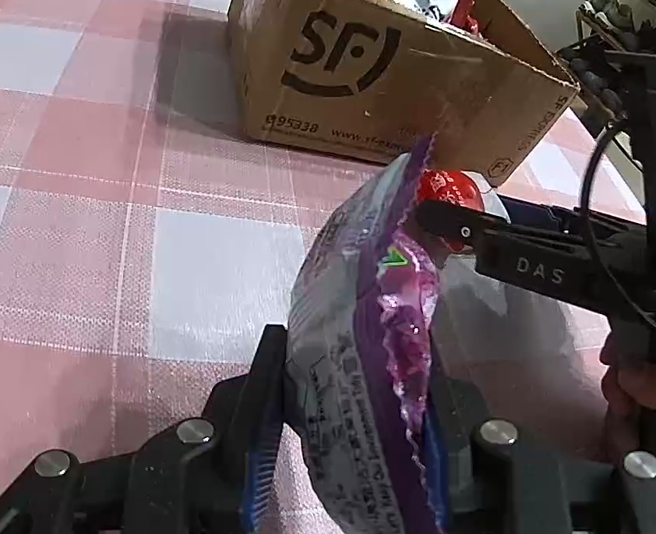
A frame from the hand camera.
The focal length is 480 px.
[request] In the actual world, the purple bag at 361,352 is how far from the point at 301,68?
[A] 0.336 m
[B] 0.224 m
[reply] B
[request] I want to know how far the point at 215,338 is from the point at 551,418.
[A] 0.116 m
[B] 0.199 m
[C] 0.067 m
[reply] B
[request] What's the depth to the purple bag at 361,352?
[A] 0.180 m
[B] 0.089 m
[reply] B
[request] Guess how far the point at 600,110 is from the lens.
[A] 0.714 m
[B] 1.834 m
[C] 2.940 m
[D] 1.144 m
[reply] B
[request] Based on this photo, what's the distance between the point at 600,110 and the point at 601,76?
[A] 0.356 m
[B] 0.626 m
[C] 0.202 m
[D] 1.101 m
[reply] C
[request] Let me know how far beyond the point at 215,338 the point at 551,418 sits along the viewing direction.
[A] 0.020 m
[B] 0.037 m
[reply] B
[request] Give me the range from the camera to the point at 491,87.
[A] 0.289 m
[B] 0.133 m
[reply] A
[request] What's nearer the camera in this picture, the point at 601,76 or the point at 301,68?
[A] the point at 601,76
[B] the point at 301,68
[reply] B
